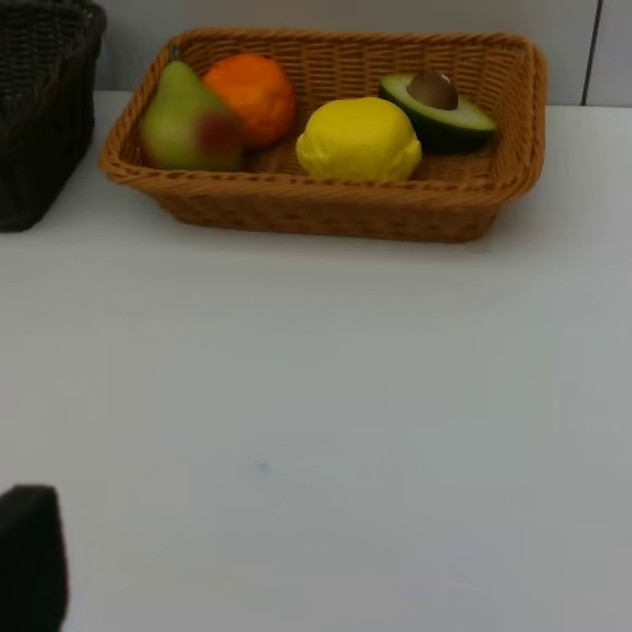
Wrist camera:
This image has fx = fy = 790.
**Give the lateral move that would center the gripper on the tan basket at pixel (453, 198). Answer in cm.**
right: 5.6cm

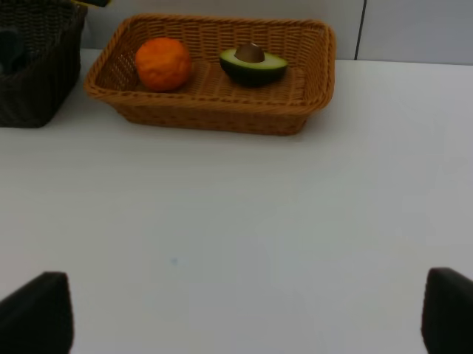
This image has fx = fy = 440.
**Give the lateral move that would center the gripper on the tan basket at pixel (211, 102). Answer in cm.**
left: 3.1cm

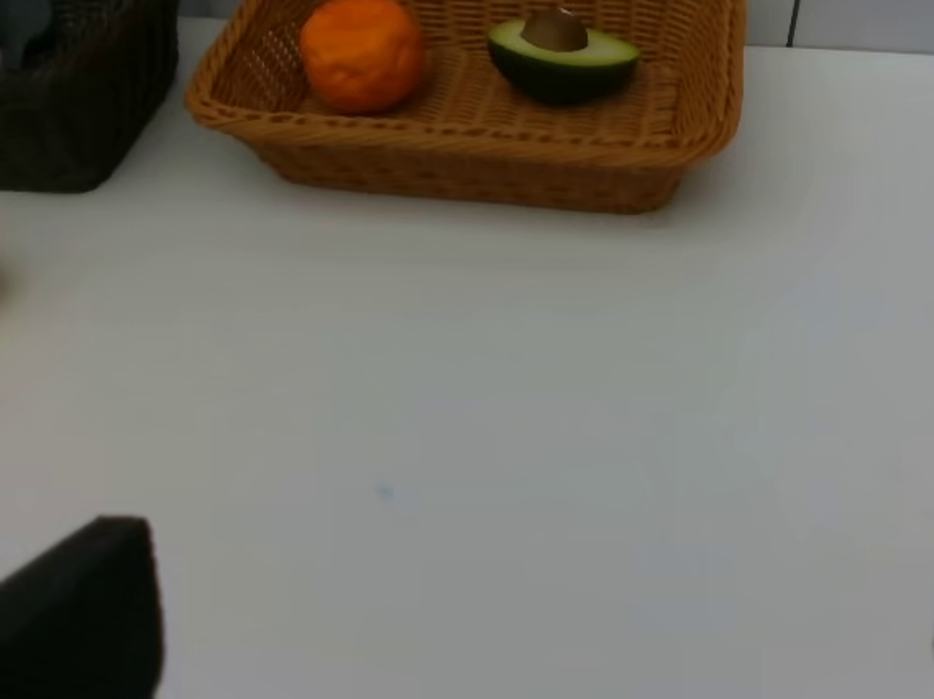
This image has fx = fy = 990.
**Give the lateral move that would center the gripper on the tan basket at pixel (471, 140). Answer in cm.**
left: 2.9cm

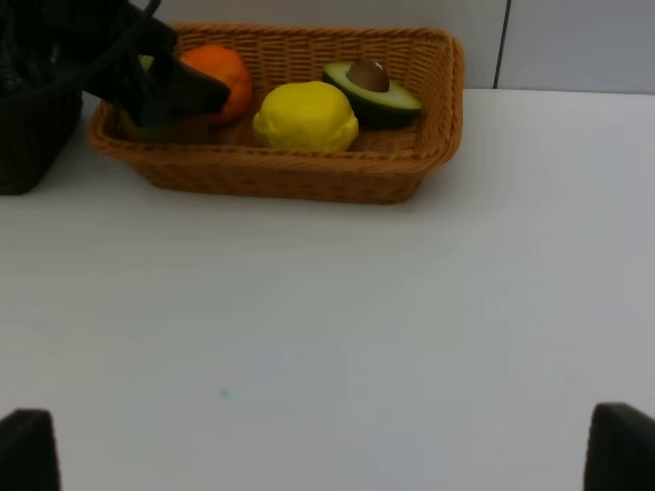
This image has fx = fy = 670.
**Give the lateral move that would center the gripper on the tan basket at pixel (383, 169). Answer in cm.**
right: 5.5cm

